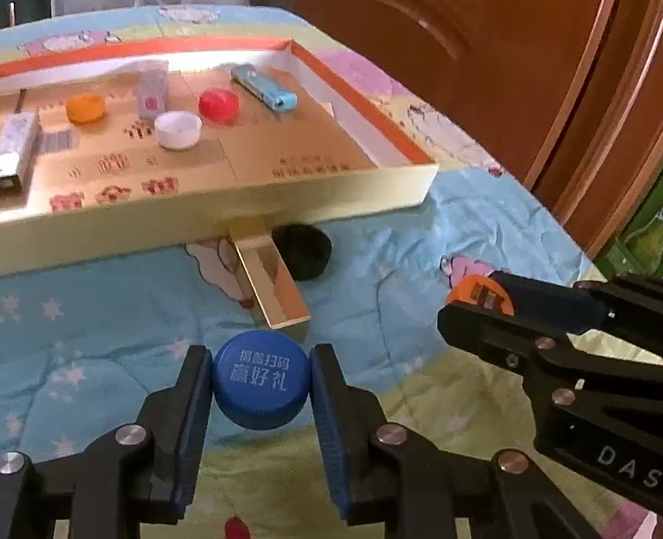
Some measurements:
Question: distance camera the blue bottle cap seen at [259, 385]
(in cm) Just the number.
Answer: 10.9

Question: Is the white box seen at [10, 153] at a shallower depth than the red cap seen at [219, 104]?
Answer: yes

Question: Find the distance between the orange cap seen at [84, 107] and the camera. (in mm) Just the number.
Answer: 229

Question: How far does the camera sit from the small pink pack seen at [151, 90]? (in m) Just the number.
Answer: 0.246

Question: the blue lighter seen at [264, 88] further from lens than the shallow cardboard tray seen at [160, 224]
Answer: yes

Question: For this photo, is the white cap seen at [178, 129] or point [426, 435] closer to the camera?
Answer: point [426, 435]

